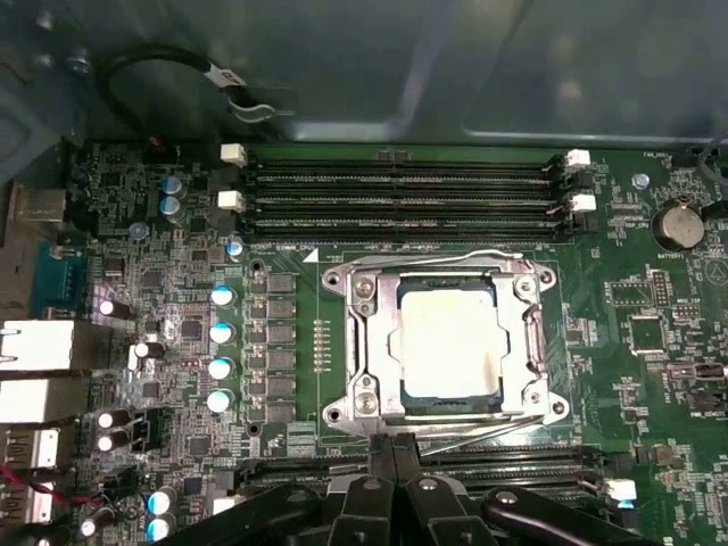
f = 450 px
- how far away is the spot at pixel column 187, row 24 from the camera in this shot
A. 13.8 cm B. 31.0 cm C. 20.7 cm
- A
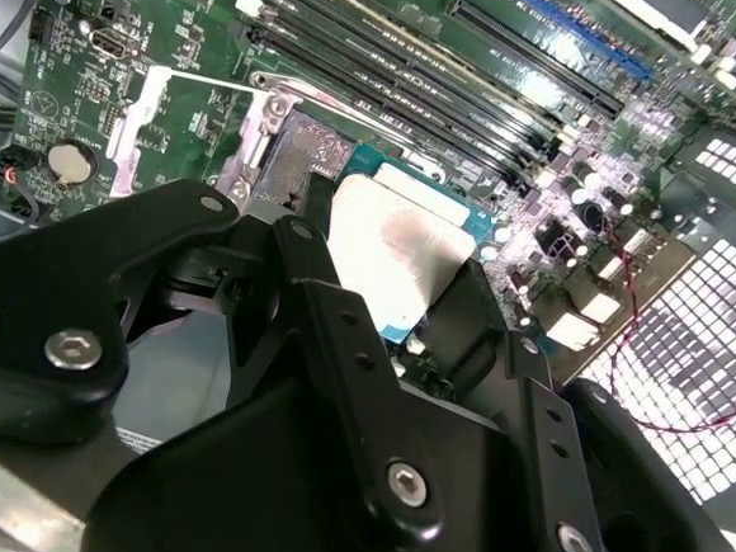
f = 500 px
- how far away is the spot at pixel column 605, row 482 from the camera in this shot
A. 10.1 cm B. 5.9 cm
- A
